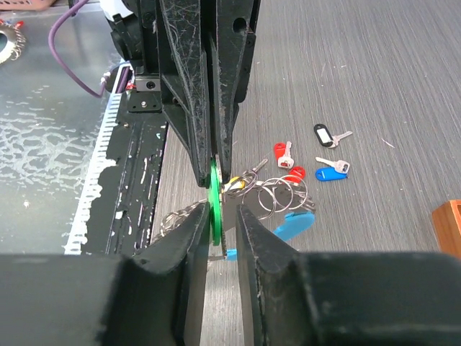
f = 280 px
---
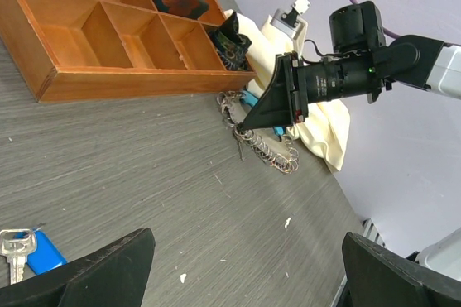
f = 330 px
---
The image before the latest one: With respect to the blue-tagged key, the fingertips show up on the left side of the frame.
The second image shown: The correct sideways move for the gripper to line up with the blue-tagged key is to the left.
